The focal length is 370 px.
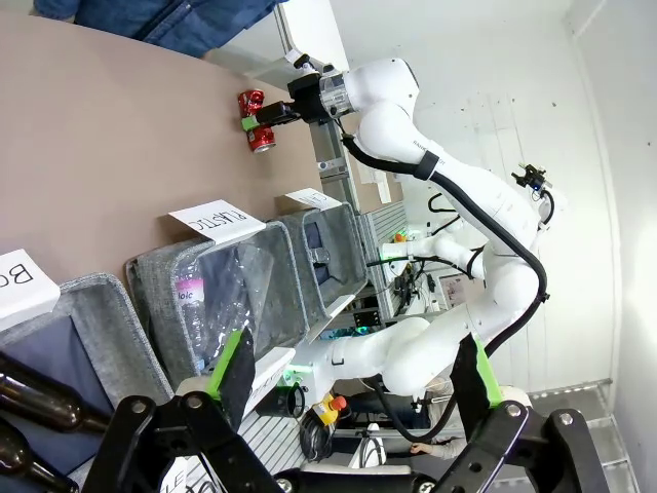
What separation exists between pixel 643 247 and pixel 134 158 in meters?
2.934

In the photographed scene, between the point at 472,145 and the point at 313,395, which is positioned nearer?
the point at 313,395

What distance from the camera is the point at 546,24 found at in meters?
2.180

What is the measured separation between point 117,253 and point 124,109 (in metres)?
0.210

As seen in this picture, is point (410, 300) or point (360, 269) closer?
point (360, 269)

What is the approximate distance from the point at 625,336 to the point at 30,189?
3565 mm

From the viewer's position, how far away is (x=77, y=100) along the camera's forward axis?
0.363m

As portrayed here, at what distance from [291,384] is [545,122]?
2.729 m

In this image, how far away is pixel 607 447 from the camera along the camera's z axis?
7.803 ft

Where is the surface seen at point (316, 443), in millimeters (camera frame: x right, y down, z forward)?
(-56, 517, 996)

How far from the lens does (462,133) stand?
267.6 centimetres

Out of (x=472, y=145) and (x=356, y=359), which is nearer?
(x=356, y=359)

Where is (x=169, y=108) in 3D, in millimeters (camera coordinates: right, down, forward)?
(-274, -259, 532)

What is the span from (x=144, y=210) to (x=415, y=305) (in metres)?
2.054

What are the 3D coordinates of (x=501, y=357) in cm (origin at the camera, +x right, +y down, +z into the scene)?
(150.8, 84.0, 308.1)

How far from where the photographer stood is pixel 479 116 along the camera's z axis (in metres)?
2.596

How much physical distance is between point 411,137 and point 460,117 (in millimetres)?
2439

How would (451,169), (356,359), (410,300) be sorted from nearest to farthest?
(451,169) < (356,359) < (410,300)

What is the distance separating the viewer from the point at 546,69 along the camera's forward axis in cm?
230.1

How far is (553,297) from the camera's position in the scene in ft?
9.108

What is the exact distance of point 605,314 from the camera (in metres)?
2.645

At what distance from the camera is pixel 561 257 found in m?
2.666

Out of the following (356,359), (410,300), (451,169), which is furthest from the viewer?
(410,300)
